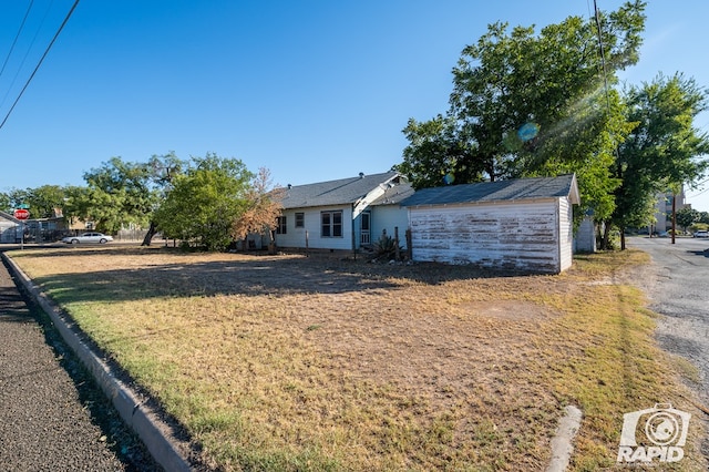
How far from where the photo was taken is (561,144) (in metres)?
13.4

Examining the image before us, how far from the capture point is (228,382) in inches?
133

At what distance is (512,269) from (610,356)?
24.9 ft

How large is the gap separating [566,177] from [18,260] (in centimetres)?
2355

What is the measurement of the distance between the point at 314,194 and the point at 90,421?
18892mm

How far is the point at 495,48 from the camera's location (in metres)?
14.7

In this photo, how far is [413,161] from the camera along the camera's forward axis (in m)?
17.6

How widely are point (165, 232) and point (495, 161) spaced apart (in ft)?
63.5

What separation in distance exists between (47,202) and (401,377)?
3396 inches

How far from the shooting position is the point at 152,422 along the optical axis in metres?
2.71

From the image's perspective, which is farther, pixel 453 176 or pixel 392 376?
pixel 453 176

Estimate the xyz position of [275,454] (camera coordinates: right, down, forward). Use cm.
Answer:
(-53, 148, 232)

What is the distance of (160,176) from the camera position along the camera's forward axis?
28.9m

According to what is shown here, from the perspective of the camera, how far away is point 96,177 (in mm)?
29266

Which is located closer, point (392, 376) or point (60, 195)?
point (392, 376)

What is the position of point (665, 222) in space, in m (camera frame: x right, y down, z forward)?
(69.44, -3.09, 76.88)

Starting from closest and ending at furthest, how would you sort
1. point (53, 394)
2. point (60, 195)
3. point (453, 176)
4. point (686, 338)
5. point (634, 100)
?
1. point (53, 394)
2. point (686, 338)
3. point (453, 176)
4. point (634, 100)
5. point (60, 195)

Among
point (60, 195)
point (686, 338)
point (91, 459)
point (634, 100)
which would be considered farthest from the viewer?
point (60, 195)

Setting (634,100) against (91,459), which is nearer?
(91,459)

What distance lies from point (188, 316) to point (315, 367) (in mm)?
3160

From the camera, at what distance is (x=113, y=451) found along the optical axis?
2.63m

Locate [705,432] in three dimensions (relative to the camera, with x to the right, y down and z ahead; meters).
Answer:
(2.76, 1.55, 2.71)

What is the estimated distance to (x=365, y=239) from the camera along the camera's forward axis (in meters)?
18.3
